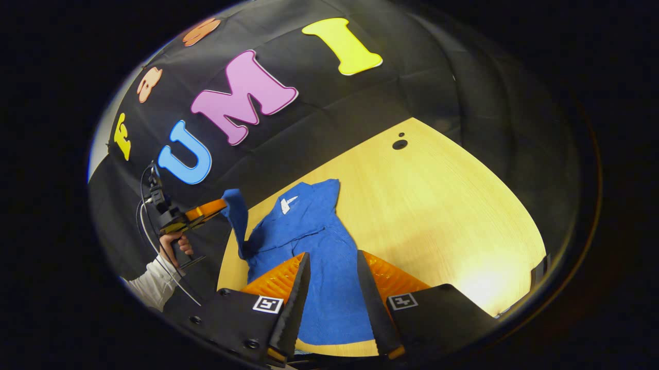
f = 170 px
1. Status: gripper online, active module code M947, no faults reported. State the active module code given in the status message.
M947
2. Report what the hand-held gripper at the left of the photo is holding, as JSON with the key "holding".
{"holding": "part of the blue cloth"}
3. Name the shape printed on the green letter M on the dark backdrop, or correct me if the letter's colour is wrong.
The letter M is not green; it is pink-purple.
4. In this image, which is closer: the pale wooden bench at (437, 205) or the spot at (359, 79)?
The pale wooden bench at (437, 205)
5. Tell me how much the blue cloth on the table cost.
I can't tell what the blue cloth cost from a photo.
